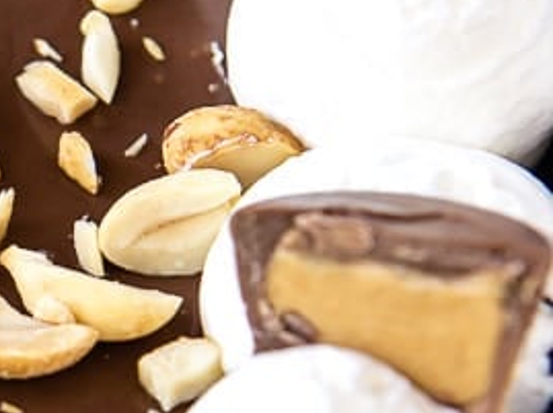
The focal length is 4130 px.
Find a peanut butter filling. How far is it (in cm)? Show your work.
Pixel: (401, 317)
Opposite edges: (266, 276), (500, 350)
Span in the image = sqrt((500 - 266)**2 + (350 - 276)**2) = 245 px
Physical span ~ 2.4 cm
Depth = focal length * physical span / span in the image = 4130 * 2.4 / 245 = 40.5 cm
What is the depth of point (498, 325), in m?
0.396
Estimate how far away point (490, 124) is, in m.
0.430
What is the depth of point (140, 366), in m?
0.426
